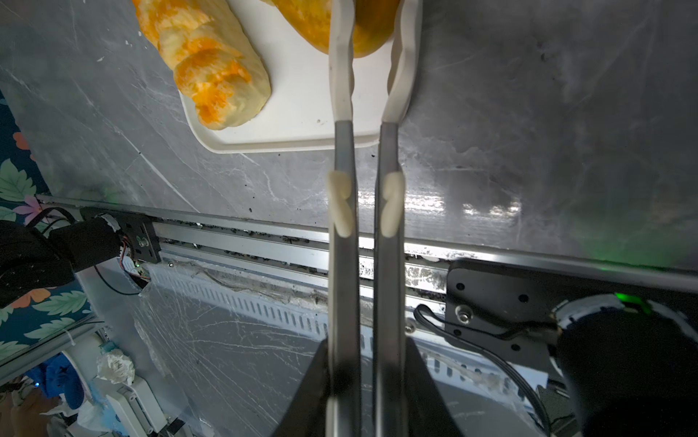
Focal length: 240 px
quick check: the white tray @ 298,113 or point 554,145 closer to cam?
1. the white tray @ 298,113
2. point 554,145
2. point 554,145
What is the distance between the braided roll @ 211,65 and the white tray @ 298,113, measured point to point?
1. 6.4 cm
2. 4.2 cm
1. 6.4 cm
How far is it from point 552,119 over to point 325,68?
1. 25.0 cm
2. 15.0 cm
2. 15.0 cm
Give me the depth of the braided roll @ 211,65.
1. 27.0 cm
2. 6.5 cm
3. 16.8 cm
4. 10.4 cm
3. 16.8 cm
